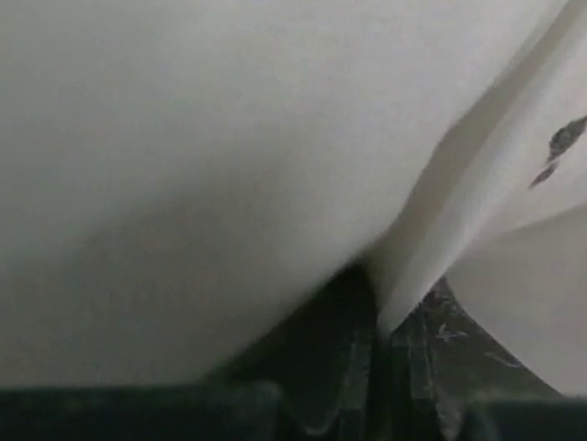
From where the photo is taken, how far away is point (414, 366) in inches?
3.33

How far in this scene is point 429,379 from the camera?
8.0cm

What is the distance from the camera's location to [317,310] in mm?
107

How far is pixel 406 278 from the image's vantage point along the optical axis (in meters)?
0.111

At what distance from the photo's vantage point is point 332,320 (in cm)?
10.0

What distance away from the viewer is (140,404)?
3.5 cm

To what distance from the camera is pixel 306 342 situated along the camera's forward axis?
0.308ft

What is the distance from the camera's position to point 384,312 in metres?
0.103
